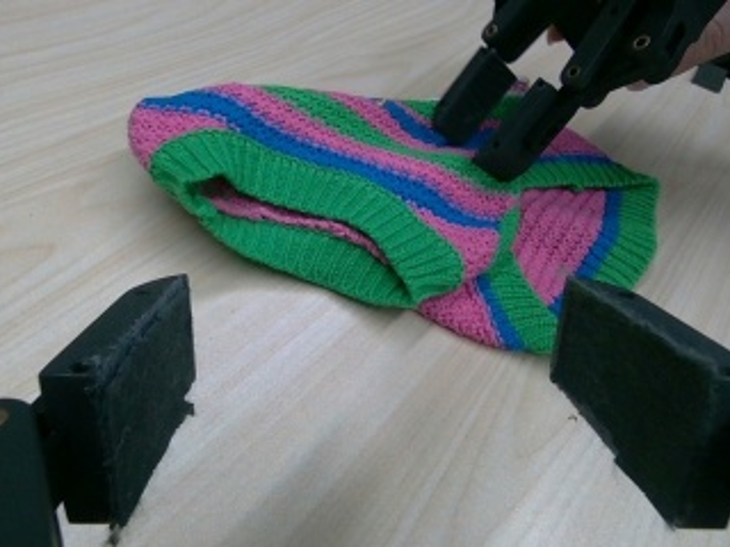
Who's closer to the camera, the spot at column 671, row 477 or the spot at column 208, row 327? Answer: The spot at column 671, row 477.
I'd like the distance from the camera to the spot at column 400, row 119. Answer in millimeters. No need to be exact. Answer: About 229 millimetres.
Is the spot at column 475, row 368 further away from the camera than the spot at column 103, row 158? Answer yes or no. Answer: No.
